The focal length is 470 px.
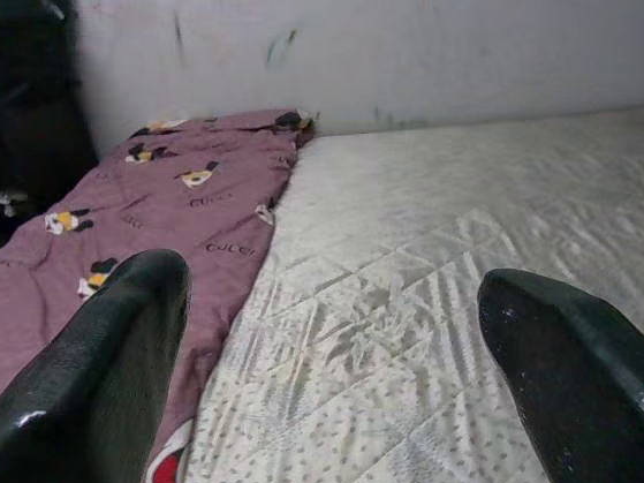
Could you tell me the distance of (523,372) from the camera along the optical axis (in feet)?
0.285

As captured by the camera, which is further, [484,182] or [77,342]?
[484,182]

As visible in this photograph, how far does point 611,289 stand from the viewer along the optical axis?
694 mm

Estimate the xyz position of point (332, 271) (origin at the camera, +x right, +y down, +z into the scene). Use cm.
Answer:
(1.6, 5.2, 81.1)

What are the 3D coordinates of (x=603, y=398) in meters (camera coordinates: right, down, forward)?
(0.039, 0.022, 0.066)

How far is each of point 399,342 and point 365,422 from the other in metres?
0.139

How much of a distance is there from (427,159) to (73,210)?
2.916 ft

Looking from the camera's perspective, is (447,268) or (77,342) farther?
(447,268)

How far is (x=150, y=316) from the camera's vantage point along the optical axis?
0.255 feet

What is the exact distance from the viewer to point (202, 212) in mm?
1022

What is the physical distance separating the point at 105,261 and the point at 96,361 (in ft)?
3.023

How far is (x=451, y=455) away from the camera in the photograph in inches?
19.21

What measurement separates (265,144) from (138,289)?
128.1 centimetres

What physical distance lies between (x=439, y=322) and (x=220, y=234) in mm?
462

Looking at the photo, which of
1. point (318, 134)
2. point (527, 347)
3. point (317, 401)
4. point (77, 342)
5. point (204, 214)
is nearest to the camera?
point (77, 342)

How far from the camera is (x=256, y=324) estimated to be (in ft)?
2.323

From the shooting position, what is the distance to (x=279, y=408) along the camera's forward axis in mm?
565

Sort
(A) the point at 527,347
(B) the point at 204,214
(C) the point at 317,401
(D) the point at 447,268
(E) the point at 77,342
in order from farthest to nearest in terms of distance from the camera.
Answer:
(B) the point at 204,214 > (D) the point at 447,268 > (C) the point at 317,401 > (A) the point at 527,347 > (E) the point at 77,342

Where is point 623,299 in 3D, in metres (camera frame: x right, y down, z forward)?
(0.424, 0.081, 0.674)

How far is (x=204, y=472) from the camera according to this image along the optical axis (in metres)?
0.500

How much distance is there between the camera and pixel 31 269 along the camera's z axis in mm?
910

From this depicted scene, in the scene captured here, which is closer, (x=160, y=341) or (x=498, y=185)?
(x=160, y=341)

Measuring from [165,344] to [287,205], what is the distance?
978 millimetres
